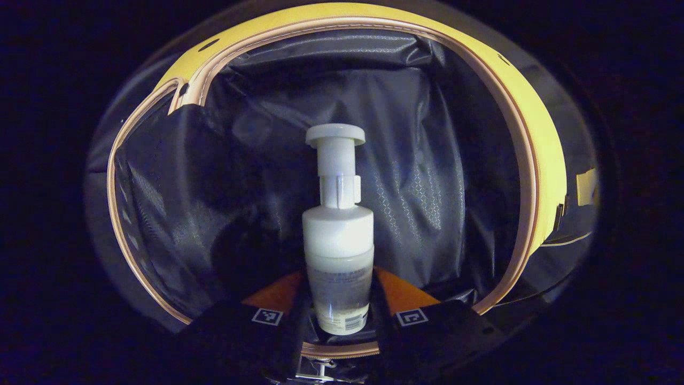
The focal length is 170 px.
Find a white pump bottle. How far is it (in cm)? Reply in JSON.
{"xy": [337, 224], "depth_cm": 8.6}
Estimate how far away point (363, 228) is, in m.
0.09
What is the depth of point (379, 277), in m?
0.11
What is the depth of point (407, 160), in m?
0.14
